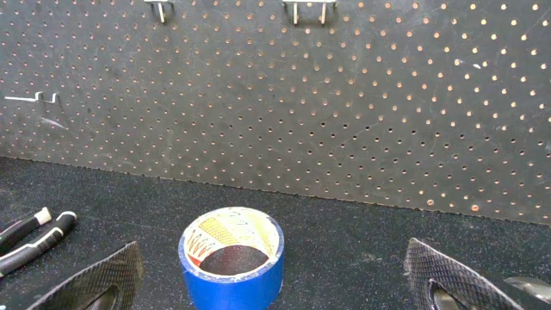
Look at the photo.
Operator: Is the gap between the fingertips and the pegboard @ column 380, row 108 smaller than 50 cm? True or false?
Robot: true
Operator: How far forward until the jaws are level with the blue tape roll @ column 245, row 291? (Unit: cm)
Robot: Around 7.3 cm to go.
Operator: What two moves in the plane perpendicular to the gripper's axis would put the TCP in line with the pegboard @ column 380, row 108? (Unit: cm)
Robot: Shift 11.5 cm right and 2.7 cm down.
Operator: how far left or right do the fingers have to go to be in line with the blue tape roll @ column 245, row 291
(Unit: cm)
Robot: Best guess: 2.4 cm left.
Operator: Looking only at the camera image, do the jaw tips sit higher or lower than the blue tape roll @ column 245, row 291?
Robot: In the camera image, the jaw tips appear higher than the blue tape roll @ column 245, row 291.
